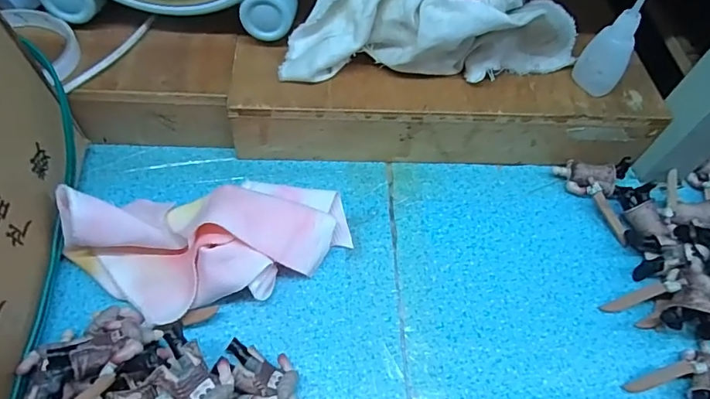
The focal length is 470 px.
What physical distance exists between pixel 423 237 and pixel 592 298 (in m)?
0.13

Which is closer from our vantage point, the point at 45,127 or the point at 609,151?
the point at 45,127

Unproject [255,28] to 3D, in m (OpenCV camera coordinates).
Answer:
(-0.078, -0.134, 0.370)

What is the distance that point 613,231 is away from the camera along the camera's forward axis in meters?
0.38

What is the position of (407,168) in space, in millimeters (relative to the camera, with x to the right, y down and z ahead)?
(45, -27, 404)

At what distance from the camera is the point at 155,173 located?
0.38 m

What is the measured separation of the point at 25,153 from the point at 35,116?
27 mm

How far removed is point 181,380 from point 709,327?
33.9 cm

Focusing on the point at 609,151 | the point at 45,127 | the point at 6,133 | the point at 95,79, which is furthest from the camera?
the point at 609,151

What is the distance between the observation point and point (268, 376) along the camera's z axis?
0.29 meters

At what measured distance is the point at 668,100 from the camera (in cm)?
37.8

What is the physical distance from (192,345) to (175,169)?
173 millimetres

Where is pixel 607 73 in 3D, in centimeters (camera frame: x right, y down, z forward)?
(19.5, -9.8, 36.4)

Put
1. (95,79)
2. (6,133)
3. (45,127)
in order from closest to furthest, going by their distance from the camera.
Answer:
1. (6,133)
2. (45,127)
3. (95,79)

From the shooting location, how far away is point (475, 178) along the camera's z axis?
40.0 centimetres

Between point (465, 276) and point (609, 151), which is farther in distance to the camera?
point (609, 151)

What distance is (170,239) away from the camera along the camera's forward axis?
1.057 ft

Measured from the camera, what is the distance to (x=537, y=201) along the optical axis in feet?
1.29

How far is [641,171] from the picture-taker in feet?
1.34

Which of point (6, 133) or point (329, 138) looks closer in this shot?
point (6, 133)

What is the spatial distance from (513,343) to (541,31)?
24.1 cm

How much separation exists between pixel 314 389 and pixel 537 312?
16.8 cm

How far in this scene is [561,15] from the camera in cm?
37.8
